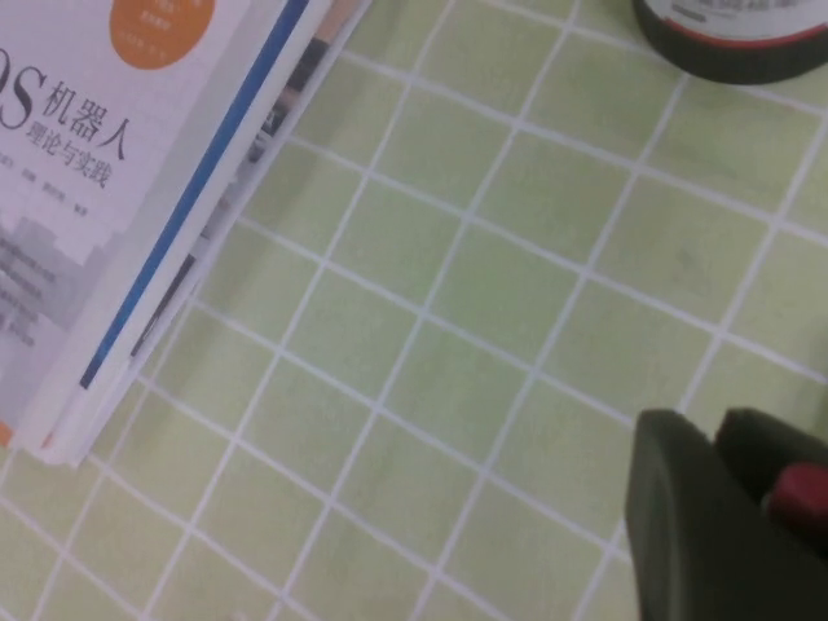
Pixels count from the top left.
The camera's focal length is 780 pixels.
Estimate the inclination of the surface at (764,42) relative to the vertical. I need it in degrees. roughly 0 deg
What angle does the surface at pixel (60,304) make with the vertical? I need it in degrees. roughly 86 deg
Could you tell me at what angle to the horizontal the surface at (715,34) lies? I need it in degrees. roughly 88 deg
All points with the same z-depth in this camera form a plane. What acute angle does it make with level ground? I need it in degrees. roughly 22 deg
